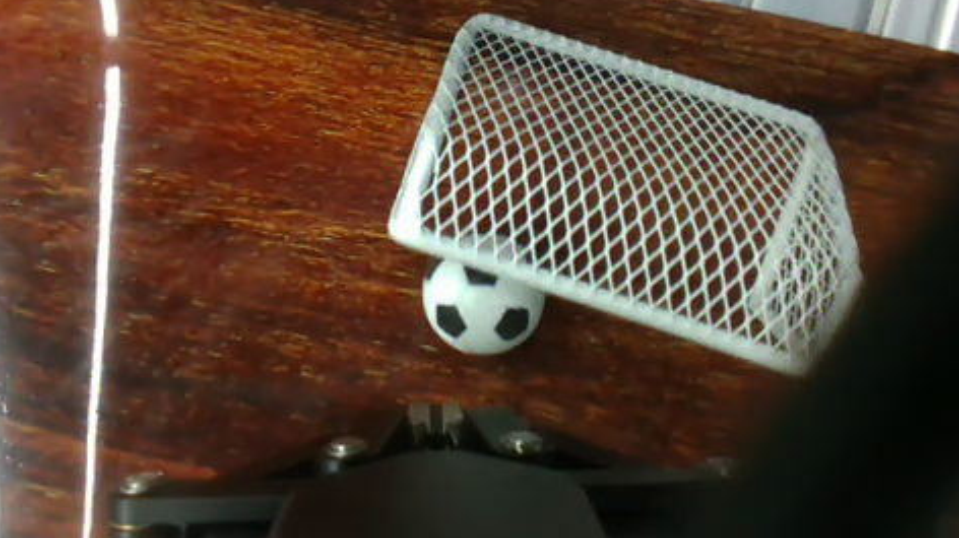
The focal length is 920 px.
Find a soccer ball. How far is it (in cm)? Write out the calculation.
Pixel: (482, 307)
Endpoints: (423, 295), (534, 329)
Span in the image = sqrt((534 - 423)^2 + (329 - 295)^2) = 116 px
Real span: about 3.3 cm
Depth = focal length * real span / span in the image = 920 * 3.3 / 116 = 26.2 cm
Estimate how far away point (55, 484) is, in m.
0.298
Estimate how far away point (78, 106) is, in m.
0.283
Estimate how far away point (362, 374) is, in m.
0.292
